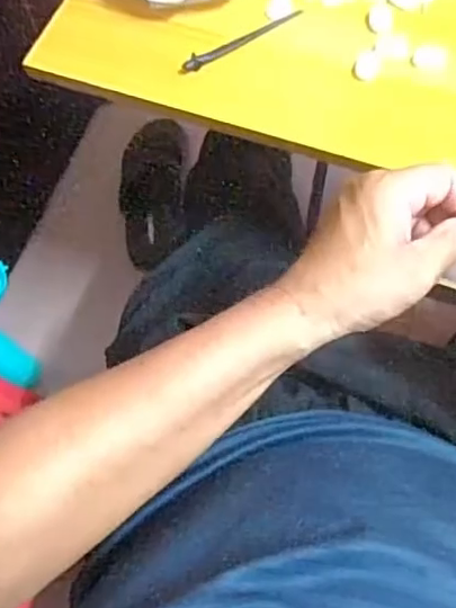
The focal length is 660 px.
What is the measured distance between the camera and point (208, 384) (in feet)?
1.102

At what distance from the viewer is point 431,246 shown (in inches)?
13.69

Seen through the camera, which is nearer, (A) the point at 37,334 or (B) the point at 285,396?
(B) the point at 285,396

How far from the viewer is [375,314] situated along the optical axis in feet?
1.127

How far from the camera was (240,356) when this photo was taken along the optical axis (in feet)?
1.112

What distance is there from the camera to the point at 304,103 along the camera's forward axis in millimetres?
484

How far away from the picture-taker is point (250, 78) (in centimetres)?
49.7

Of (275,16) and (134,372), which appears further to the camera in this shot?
(275,16)

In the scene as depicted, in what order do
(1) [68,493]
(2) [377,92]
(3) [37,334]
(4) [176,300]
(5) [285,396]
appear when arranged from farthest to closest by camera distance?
(3) [37,334] > (4) [176,300] > (2) [377,92] > (5) [285,396] > (1) [68,493]

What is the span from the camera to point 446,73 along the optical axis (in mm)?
469

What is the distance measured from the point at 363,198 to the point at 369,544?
0.578 feet

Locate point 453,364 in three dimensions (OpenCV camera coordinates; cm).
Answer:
(16.5, 4.4, 46.7)

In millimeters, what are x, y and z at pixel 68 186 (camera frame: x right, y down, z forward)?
(-233, -173, 1005)

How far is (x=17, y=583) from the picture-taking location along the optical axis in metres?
0.331

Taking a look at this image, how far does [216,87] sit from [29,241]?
0.581 metres

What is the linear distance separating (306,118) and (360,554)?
12.58 inches

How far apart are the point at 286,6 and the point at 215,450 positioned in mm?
347

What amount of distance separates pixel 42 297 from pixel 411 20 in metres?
0.690

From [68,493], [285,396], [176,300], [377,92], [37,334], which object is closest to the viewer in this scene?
[68,493]

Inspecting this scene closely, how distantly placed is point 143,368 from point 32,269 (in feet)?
2.320

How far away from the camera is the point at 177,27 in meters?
0.516

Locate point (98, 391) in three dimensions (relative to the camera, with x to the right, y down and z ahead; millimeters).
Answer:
(-64, 44, 337)

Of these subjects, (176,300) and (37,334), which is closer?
(176,300)
